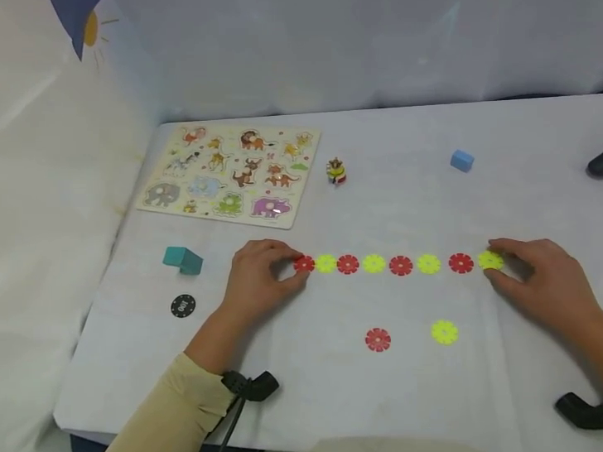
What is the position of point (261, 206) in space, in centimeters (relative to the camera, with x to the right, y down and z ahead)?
(-6.6, -3.7, 63.3)

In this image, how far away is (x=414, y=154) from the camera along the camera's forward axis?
625 mm

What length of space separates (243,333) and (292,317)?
0.258ft

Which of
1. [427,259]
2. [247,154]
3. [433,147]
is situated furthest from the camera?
[247,154]

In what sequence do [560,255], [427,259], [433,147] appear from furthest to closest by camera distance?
1. [433,147]
2. [427,259]
3. [560,255]

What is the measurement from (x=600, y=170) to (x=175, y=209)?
670mm

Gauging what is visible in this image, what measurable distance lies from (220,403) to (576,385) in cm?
40.9

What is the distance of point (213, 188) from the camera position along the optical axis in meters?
0.670

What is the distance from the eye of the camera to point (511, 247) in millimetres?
476

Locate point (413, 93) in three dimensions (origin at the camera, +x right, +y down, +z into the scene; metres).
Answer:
(0.195, -0.257, 0.646)

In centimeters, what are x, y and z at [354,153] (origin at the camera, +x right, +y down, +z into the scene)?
(9.2, -13.9, 64.8)

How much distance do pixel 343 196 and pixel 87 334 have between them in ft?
1.507

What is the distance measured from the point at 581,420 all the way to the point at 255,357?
14.99 inches

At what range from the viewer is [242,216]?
0.633m

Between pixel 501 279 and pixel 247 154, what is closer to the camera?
pixel 501 279

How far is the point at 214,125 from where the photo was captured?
753mm

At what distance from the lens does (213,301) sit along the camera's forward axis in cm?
58.0

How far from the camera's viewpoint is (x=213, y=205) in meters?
0.651

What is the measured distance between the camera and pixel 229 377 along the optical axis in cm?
45.9

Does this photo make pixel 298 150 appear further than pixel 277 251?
Yes

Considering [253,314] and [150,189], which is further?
[150,189]

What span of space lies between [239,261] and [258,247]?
0.113 feet

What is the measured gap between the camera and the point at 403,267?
0.544m
